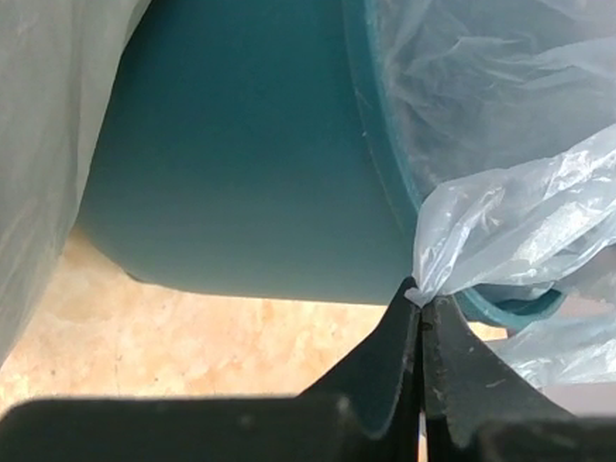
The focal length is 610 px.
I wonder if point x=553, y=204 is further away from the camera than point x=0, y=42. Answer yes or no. No.
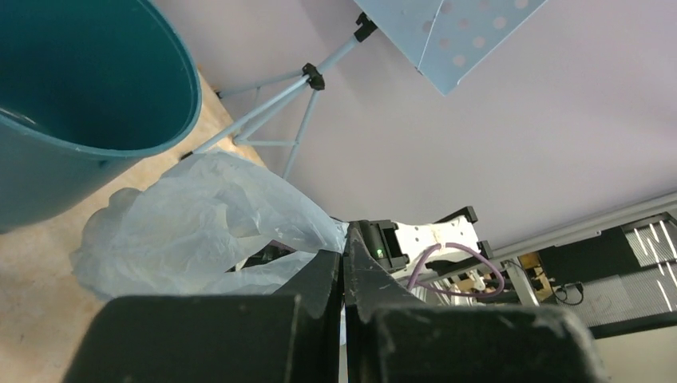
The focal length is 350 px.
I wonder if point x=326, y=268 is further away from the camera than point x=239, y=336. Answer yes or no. Yes.
